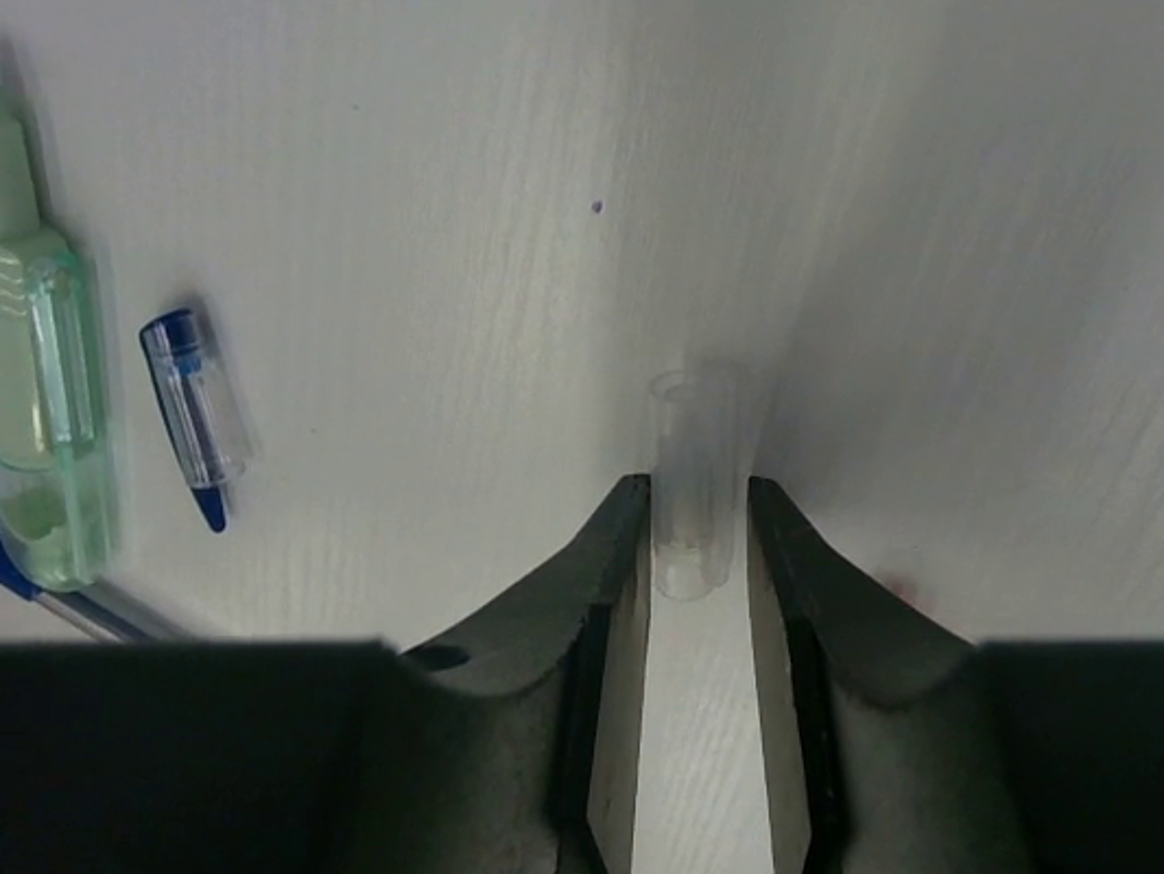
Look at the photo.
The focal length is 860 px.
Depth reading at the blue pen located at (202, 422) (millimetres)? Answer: It's roughly 165 mm from the lens.
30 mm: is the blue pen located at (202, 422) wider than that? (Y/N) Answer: N
